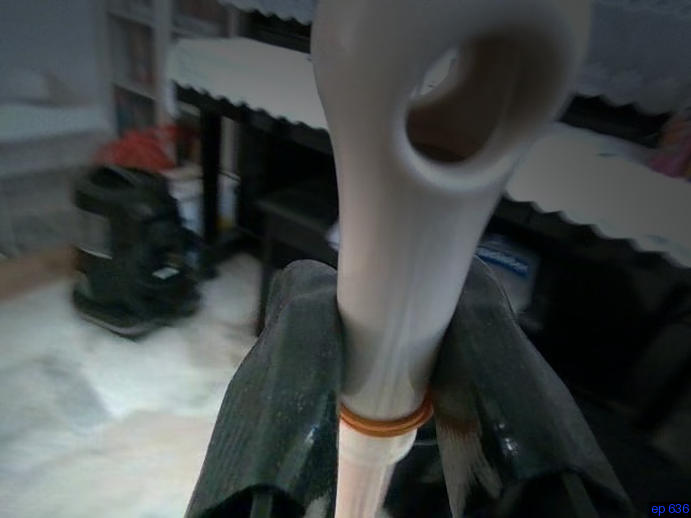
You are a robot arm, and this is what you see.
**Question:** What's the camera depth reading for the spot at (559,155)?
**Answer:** Approximately 793 mm.

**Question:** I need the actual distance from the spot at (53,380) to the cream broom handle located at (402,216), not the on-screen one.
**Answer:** Roughly 1213 mm.

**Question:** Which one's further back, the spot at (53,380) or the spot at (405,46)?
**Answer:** The spot at (53,380) is further away.

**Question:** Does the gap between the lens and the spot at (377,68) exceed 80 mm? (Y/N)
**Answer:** N

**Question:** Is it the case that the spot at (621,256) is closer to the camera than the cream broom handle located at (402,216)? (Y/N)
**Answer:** N

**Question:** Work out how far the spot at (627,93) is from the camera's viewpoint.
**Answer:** The depth is 944 mm.

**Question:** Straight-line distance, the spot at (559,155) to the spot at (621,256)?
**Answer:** They're about 212 mm apart.

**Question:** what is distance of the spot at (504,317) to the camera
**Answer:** Somewhere near 72 mm.

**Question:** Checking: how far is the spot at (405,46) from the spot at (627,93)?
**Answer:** Approximately 1106 mm.

